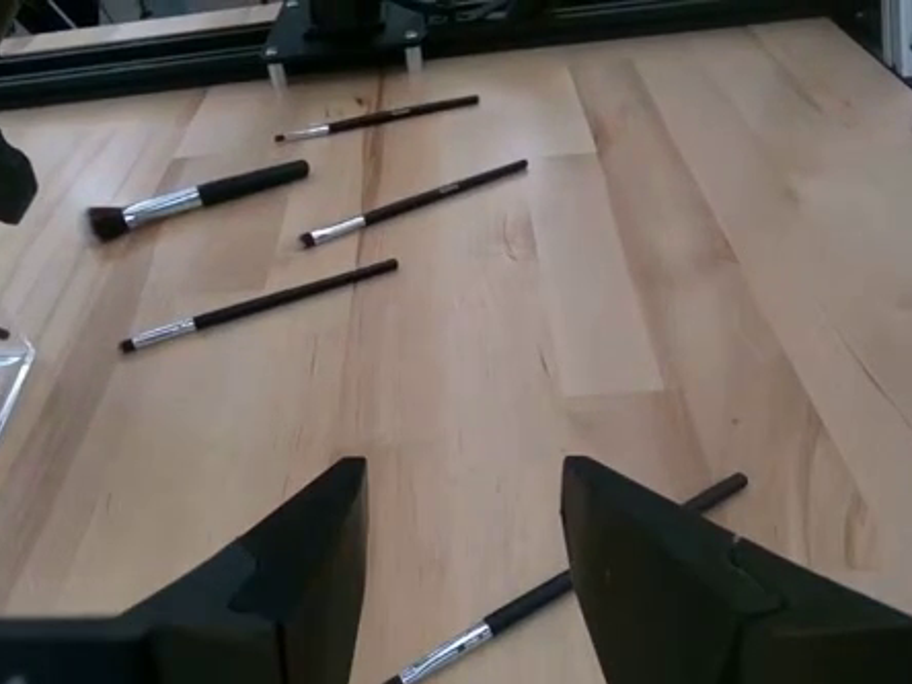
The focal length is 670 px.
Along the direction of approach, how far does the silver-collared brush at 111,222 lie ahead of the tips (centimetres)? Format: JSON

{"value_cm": 29.9}

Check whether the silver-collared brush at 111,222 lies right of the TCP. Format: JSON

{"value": false}

